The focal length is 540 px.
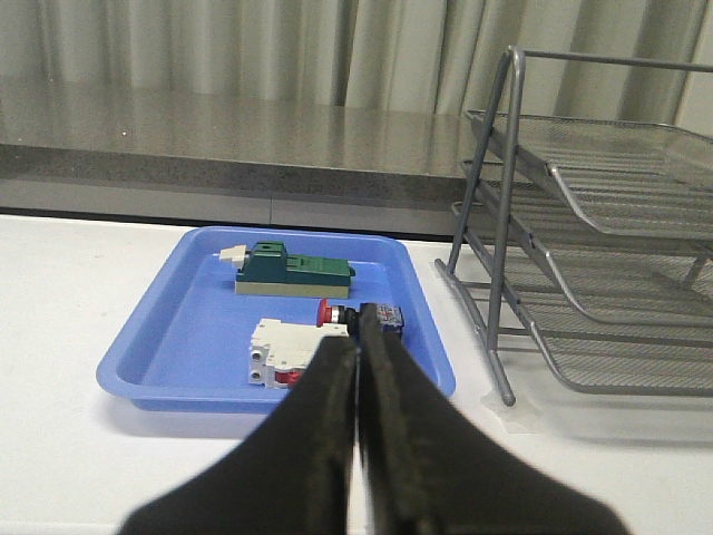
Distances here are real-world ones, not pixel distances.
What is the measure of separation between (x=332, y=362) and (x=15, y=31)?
1.420 meters

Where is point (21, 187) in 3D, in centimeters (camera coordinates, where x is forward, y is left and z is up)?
(71.7, 43.7, 7.2)

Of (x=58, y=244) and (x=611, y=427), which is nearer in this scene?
(x=611, y=427)

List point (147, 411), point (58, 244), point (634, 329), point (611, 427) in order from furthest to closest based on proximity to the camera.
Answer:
point (58, 244) → point (634, 329) → point (611, 427) → point (147, 411)

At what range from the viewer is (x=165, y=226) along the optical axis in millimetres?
732

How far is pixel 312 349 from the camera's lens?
425 millimetres

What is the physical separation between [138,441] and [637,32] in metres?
1.330

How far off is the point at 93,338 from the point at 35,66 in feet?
3.437

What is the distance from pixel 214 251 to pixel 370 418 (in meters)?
0.585

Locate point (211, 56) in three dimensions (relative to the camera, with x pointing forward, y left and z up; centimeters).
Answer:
(122.3, 32.6, 41.5)

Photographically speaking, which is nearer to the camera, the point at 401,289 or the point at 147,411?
the point at 147,411

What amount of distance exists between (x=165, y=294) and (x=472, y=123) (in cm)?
37.4

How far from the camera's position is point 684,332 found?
548 mm

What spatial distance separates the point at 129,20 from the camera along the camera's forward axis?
3.921 ft

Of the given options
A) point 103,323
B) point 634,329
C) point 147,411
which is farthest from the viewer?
point 634,329

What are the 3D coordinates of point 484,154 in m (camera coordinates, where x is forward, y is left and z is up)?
(0.552, -0.128, 0.089)

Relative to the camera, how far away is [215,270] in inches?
24.31

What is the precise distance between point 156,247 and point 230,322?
8.14 inches

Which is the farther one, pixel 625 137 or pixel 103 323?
pixel 625 137

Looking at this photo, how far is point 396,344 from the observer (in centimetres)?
11.1

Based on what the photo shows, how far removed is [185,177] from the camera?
2.357 feet

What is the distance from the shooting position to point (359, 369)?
0.113m

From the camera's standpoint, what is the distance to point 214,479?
6.6cm
